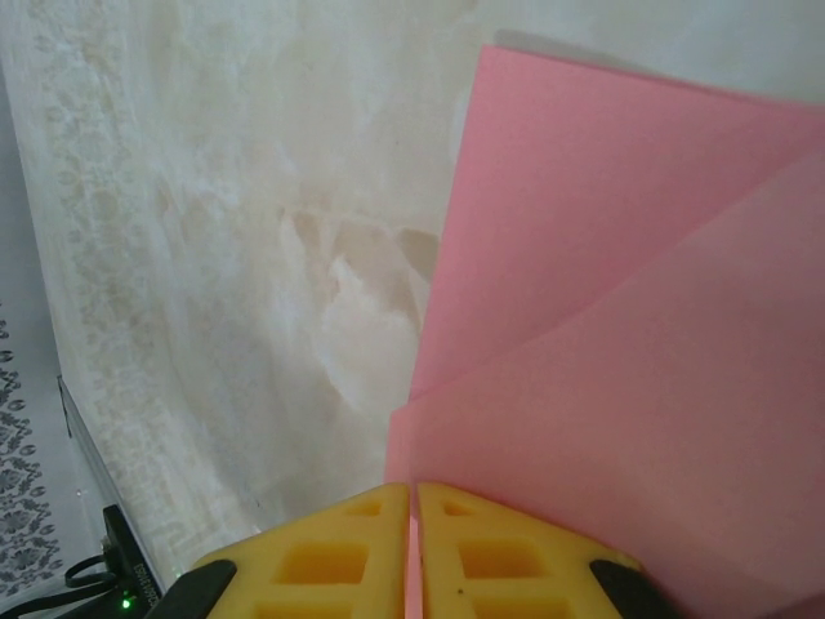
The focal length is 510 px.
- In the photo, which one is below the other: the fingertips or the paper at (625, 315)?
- The fingertips
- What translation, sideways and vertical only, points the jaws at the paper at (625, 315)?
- Right by 24 millimeters, up by 47 millimeters
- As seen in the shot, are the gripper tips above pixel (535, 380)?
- No
